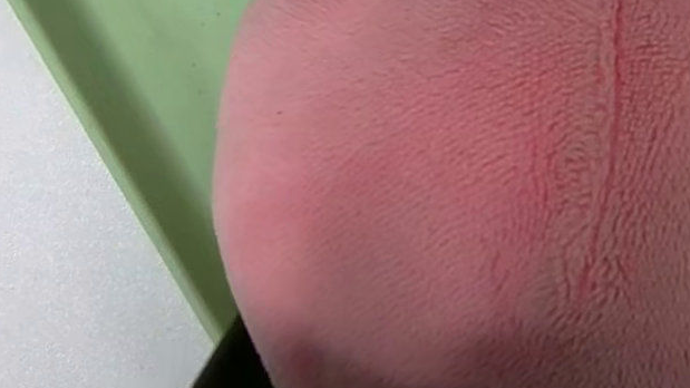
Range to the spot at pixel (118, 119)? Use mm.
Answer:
140 millimetres.
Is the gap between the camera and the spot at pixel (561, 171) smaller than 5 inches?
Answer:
Yes
